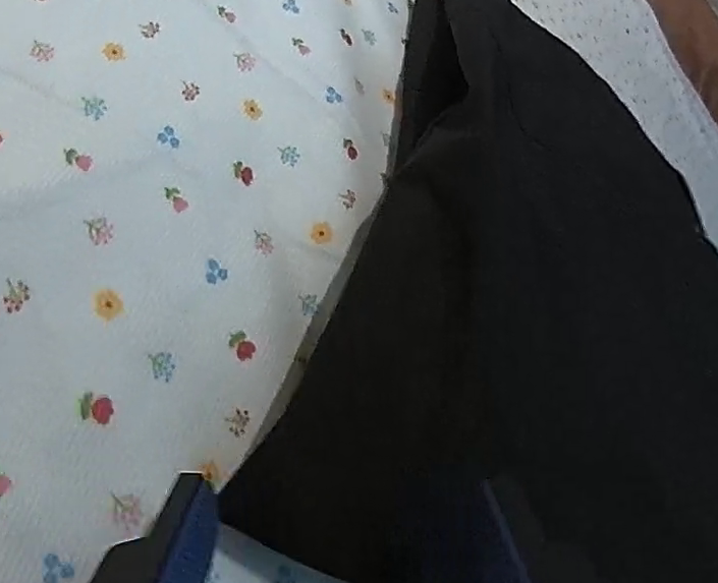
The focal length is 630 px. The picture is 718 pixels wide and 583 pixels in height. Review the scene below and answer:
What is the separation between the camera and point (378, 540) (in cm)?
14.4

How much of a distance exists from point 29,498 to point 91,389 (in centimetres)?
2.7

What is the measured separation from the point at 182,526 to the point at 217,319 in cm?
6.2

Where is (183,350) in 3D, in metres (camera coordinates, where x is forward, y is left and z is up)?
(0.138, 0.040, -0.013)

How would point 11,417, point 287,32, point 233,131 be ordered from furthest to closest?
point 287,32, point 233,131, point 11,417

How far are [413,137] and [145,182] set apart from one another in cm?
11.3

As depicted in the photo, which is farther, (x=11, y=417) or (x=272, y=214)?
(x=272, y=214)

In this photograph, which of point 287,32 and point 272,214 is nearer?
point 272,214

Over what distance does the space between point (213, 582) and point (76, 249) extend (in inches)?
3.12

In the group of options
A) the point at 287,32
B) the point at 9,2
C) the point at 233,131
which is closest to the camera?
the point at 9,2

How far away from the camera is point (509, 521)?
100 mm

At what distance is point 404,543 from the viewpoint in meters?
0.146

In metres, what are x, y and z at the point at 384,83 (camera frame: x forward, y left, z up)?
(0.235, -0.010, 0.081)

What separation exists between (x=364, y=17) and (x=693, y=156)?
565 mm

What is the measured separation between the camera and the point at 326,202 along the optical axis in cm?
18.8

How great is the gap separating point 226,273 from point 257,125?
0.171 ft

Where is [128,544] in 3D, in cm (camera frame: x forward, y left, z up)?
(8.8, 3.6, -4.0)

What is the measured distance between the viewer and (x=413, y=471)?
0.153 metres

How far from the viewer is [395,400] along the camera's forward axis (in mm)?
160

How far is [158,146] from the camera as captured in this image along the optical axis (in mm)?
153

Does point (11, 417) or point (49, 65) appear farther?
point (49, 65)

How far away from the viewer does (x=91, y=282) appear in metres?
0.128

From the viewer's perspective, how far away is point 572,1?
1.814 feet
